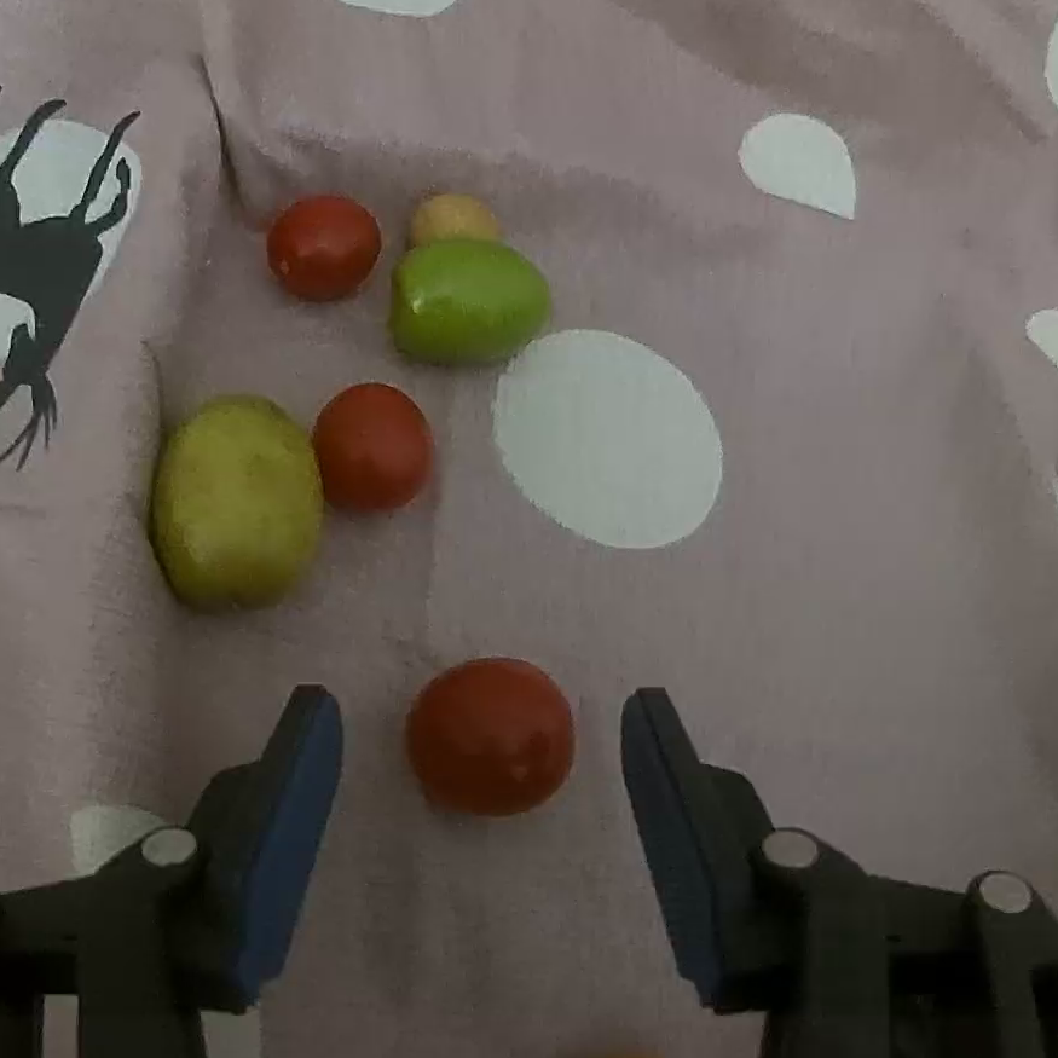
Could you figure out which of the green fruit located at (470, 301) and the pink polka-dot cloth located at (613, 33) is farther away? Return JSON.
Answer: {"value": "pink polka-dot cloth"}
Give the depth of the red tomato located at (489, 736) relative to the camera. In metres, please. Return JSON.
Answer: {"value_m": 0.125}
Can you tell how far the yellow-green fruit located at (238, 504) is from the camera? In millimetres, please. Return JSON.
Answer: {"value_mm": 127}
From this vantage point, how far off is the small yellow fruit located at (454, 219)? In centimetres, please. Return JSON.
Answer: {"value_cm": 18.6}
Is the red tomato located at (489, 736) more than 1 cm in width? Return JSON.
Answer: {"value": true}
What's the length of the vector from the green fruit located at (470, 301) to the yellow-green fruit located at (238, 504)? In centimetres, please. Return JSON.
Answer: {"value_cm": 7.8}
